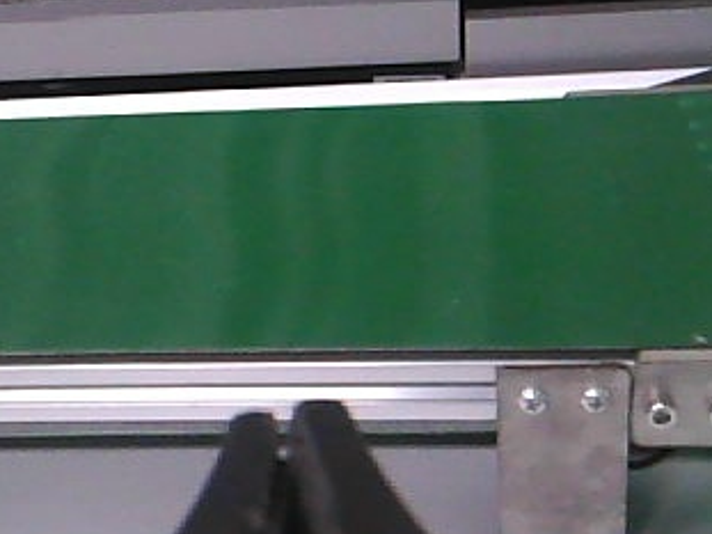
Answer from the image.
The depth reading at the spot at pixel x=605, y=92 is 41.1 centimetres.
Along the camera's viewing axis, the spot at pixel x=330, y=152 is 38.9 centimetres out.
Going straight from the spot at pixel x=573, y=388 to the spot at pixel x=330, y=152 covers 13.7 centimetres.
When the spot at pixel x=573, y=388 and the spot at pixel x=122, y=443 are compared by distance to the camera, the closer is the spot at pixel x=573, y=388.
